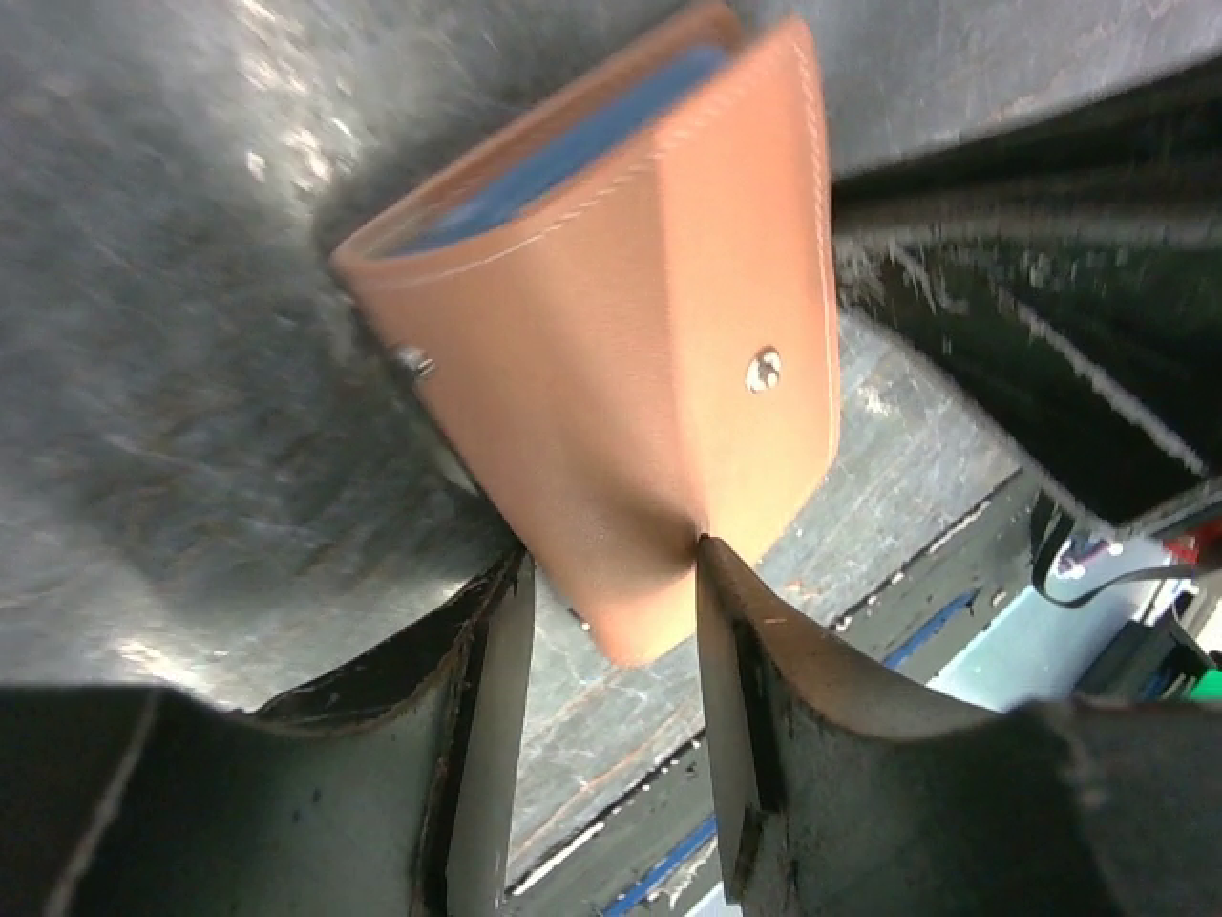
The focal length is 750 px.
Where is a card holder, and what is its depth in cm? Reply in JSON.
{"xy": [621, 335], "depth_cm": 11.2}
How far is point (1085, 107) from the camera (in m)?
0.12
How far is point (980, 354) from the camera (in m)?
0.14
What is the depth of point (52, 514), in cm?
9.4
